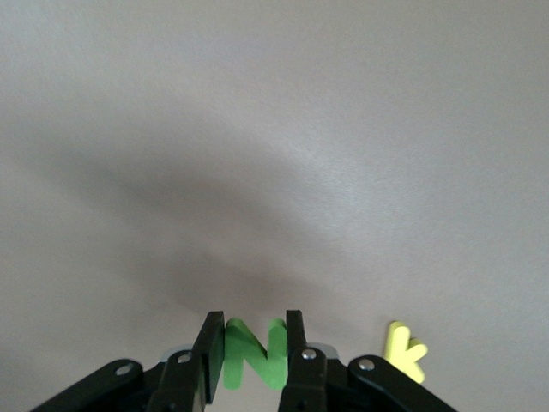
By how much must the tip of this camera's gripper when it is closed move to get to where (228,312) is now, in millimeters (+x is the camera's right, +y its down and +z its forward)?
(-17, 1, 29)

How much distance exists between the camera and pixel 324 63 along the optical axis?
0.18 meters

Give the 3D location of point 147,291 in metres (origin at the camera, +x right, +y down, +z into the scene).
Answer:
(-0.074, 0.048, 0.191)

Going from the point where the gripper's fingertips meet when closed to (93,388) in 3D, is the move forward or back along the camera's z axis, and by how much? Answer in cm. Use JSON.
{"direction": "back", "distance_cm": 6.5}

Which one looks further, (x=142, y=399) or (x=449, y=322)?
(x=449, y=322)

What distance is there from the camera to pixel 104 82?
7.11 inches

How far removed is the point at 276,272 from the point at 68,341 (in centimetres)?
12.8

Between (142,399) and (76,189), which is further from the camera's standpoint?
(76,189)

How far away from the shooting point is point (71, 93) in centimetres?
18.1

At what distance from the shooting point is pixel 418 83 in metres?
0.19

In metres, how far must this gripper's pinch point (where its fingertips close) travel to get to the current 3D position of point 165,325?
0.06

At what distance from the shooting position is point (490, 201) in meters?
0.19

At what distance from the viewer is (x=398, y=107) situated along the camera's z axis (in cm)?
18.7

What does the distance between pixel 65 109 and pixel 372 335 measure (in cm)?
21.8

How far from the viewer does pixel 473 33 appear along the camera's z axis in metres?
0.19

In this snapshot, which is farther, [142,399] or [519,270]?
[519,270]

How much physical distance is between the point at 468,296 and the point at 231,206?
0.497 feet

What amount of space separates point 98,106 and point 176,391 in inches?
6.16

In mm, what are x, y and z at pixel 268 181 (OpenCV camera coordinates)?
(-4, -15, 188)

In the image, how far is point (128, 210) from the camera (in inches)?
7.35

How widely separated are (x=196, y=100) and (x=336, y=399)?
15.7 cm

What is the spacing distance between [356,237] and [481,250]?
0.08 meters

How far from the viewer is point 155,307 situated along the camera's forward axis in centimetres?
19.1

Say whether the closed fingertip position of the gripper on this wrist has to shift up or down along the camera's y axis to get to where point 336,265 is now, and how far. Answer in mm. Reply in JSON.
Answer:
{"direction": "up", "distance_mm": 26}

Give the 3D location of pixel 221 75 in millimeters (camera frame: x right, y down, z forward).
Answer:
(-30, -73, 183)
